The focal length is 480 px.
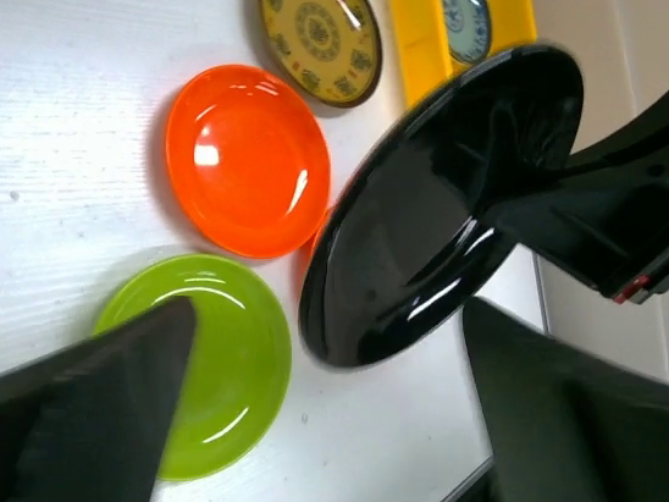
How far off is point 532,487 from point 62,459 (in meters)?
0.088

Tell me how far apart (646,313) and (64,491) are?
2.602 ft

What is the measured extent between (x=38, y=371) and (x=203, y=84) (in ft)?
0.986

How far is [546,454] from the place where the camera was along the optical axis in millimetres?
88

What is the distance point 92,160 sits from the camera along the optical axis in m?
0.306

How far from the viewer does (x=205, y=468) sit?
1.077 ft

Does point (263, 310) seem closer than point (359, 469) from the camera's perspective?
Yes

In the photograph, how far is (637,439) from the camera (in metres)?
0.060

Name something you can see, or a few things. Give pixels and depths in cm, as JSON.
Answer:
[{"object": "black plate", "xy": [438, 199], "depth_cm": 21.3}]

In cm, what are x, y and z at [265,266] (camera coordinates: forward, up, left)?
(38.7, -1.3, 5.5)

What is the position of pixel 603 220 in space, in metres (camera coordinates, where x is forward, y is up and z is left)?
(0.236, 0.015, -0.135)

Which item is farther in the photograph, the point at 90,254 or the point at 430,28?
the point at 430,28

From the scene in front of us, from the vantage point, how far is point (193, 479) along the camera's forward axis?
0.321m

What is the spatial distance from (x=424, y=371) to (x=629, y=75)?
51.2 cm

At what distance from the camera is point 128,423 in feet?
0.346

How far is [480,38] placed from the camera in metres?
0.626

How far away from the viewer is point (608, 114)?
2.242ft
